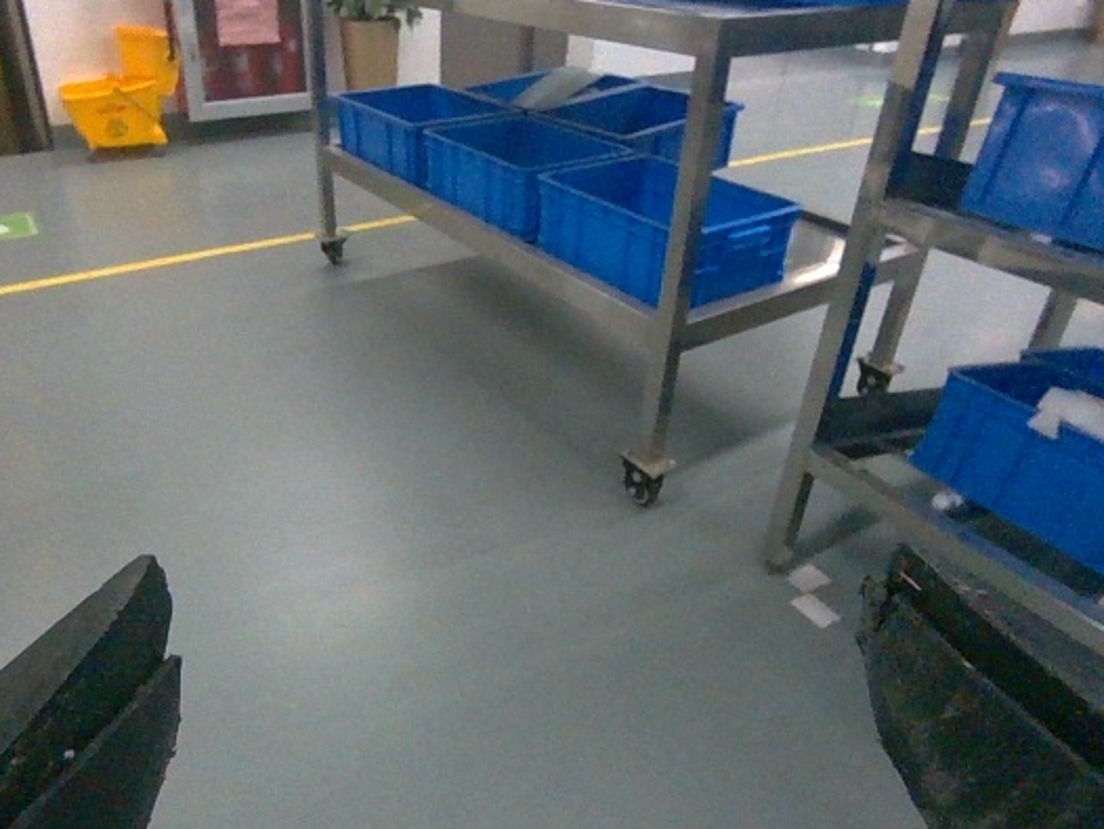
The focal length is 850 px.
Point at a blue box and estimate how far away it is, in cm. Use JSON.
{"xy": [1035, 179], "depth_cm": 104.6}
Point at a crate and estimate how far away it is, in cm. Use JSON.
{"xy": [603, 210], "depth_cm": 160.7}
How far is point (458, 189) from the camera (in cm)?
202.1
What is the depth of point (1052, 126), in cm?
102.4
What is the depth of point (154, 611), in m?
0.09
